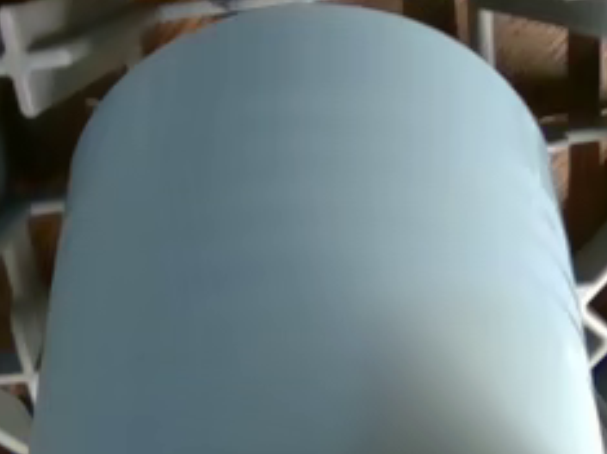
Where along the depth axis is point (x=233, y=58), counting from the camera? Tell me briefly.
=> Approximately 96 mm.
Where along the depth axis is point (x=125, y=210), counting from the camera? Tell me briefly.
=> Approximately 90 mm.
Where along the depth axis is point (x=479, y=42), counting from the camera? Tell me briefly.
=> Approximately 190 mm.
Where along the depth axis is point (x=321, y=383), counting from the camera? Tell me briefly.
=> Approximately 73 mm.
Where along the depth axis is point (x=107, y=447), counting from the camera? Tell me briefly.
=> Approximately 75 mm.
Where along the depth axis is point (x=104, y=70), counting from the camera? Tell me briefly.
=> Approximately 167 mm.
